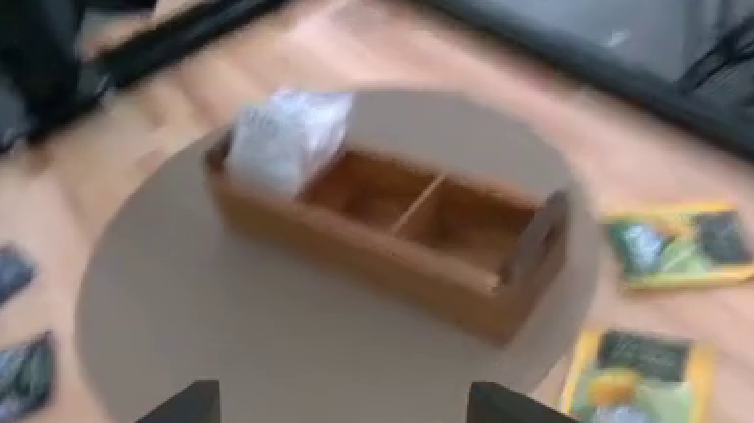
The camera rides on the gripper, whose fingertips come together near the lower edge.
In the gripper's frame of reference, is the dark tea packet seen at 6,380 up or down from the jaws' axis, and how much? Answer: Down by 15.9 centimeters.
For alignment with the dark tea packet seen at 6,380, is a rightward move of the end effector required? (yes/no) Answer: No.
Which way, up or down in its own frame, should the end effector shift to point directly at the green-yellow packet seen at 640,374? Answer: Down.
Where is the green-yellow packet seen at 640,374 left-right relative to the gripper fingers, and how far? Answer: Right by 17.5 centimeters.
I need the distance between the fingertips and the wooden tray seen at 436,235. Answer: Approx. 33.0 centimeters.
